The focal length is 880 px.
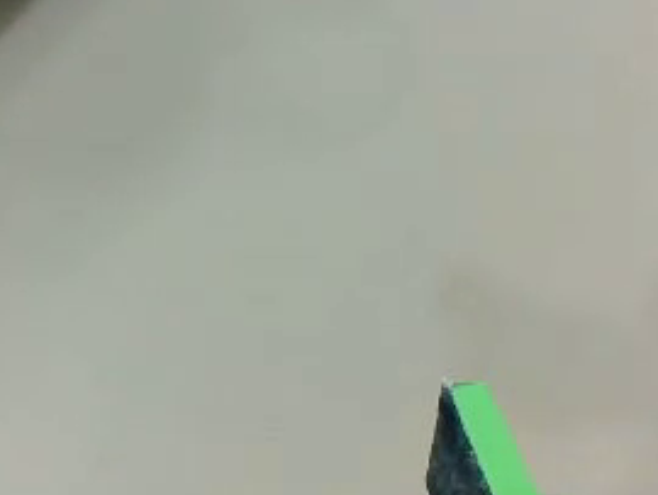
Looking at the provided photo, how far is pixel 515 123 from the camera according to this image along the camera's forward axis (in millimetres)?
355

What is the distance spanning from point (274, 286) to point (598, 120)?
15.1 centimetres

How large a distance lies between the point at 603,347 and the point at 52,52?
0.264 meters

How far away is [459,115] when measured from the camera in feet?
1.173

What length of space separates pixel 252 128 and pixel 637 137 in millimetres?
162

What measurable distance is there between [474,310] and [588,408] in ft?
0.206

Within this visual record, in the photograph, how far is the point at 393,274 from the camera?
35.2cm

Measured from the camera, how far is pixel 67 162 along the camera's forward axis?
359 mm

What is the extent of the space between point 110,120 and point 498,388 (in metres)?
0.194

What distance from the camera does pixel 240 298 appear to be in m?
0.355

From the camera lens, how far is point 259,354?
0.353 meters

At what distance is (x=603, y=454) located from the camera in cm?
34.4

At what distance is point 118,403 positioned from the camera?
1.166 ft

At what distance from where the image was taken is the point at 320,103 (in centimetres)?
35.8

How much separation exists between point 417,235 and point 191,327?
99 millimetres

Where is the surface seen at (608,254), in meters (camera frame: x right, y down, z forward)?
(0.115, 0.004, 0.351)

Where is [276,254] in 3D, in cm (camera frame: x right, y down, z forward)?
(-2.1, 0.3, 35.5)

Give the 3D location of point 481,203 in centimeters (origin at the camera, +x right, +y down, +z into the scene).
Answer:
(6.2, -1.7, 35.4)
